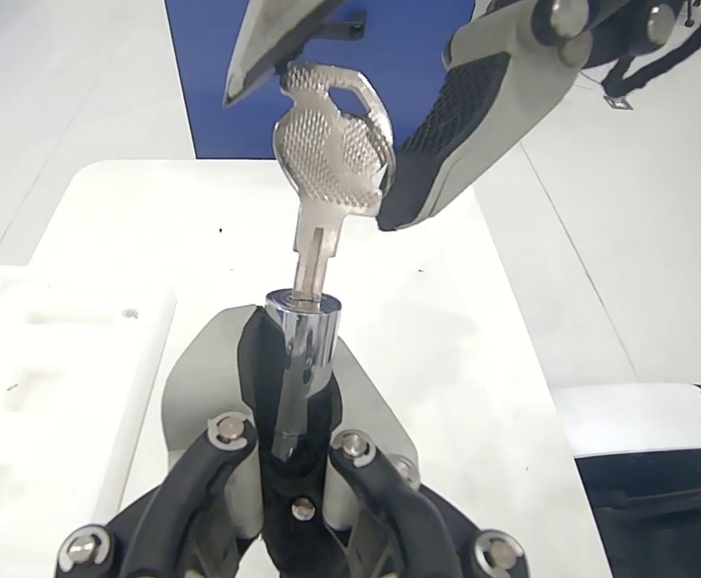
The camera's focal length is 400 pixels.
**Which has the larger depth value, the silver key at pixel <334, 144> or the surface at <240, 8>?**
the surface at <240, 8>

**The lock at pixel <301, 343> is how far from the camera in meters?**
0.10 metres

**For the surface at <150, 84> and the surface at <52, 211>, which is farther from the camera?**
the surface at <150, 84>

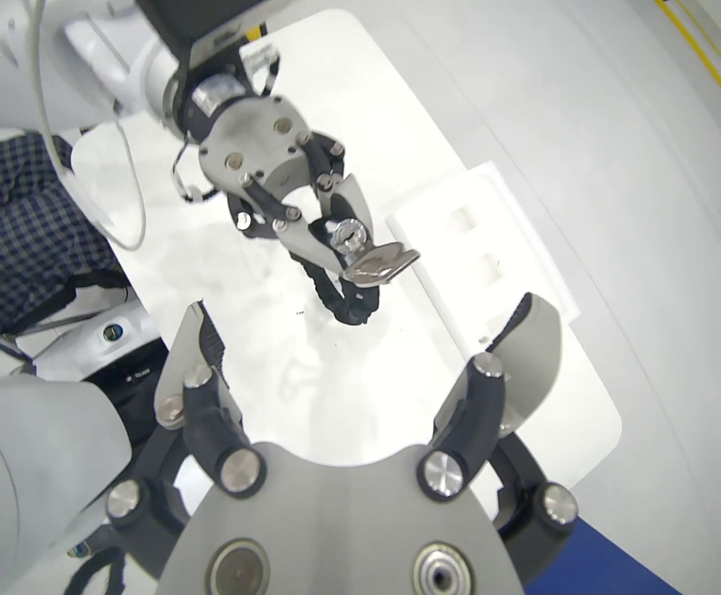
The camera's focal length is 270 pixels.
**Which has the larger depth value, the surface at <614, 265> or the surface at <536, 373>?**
the surface at <614, 265>

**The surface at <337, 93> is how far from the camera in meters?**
0.48 metres

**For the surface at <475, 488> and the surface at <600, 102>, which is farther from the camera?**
the surface at <600, 102>

